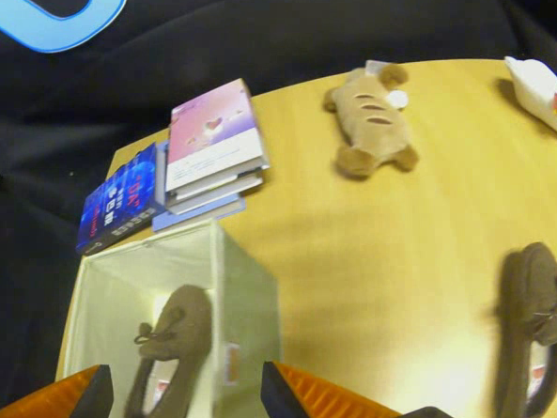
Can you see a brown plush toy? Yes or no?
yes

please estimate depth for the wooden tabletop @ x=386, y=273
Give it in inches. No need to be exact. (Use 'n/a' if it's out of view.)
14 in

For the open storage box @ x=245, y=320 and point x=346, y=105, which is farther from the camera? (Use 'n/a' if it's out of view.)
point x=346, y=105

